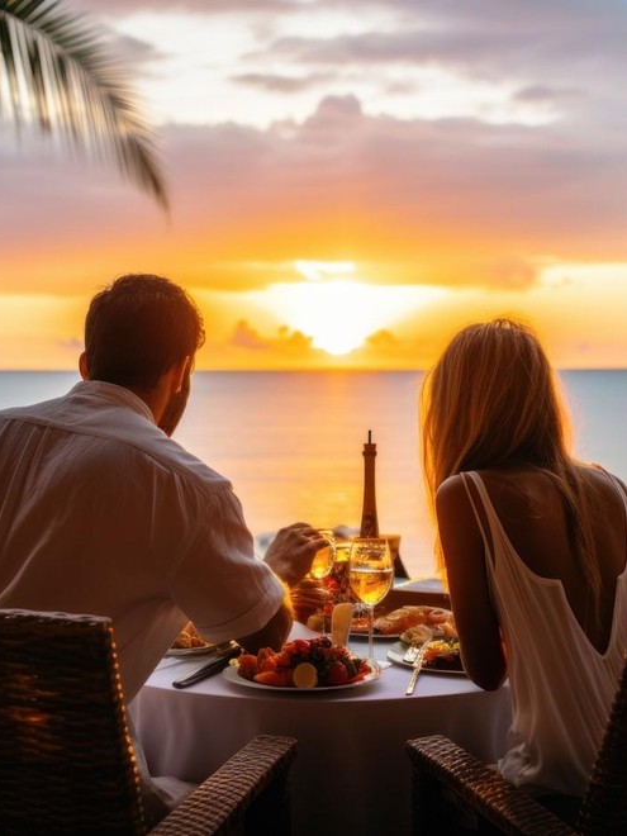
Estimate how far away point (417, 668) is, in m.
2.446
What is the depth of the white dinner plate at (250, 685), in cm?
233.8
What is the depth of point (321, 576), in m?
2.537
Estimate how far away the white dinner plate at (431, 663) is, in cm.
252.4
